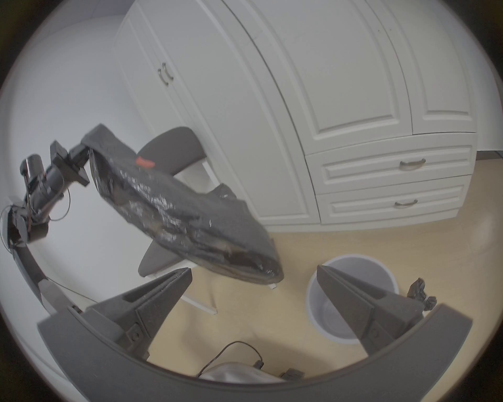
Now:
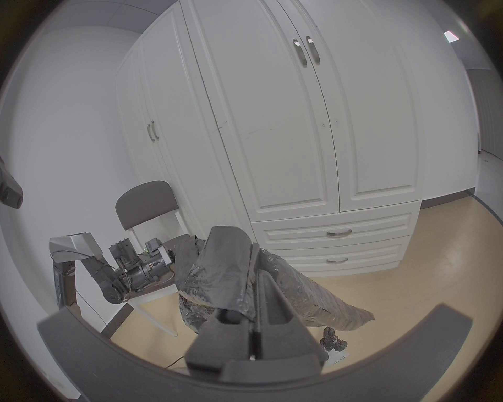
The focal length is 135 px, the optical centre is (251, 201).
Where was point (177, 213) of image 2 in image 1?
[205, 163]
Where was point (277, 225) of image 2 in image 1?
[341, 156]
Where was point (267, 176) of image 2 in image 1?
[326, 86]
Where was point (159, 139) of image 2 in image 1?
[174, 79]
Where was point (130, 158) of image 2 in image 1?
[143, 120]
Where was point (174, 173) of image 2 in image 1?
[197, 114]
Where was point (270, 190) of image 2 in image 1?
[332, 105]
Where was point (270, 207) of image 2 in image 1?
[331, 130]
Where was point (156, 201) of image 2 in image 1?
[178, 151]
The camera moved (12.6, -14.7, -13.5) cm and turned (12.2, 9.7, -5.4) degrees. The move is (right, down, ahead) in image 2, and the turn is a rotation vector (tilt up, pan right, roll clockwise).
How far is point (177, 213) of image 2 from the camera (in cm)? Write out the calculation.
Match in image 1: (205, 163)
Lens distortion: too large to triangulate
Depth by eye ≈ 74.3 cm
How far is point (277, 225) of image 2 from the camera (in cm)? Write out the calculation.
Match in image 1: (341, 156)
Lens distortion: too large to triangulate
Depth by eye ≈ 60.9 cm
